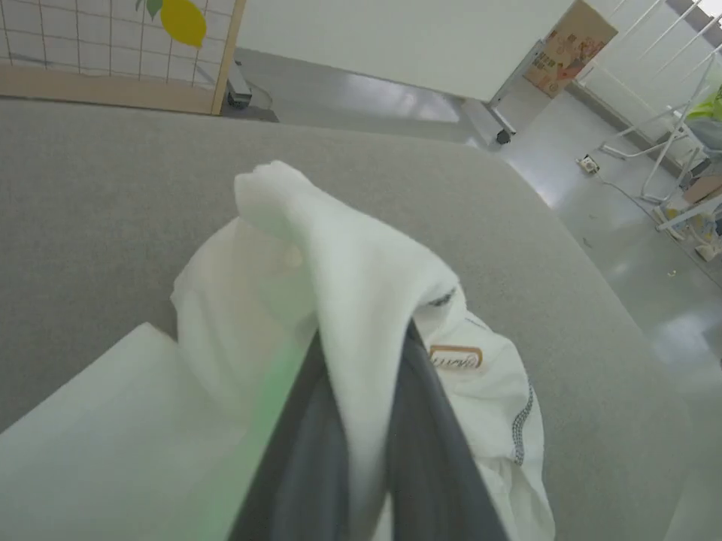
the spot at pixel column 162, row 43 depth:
25.2 inches
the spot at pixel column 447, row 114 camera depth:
57.6 inches
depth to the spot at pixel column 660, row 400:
14.2 inches
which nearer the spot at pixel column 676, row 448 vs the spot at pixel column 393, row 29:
the spot at pixel column 676, row 448
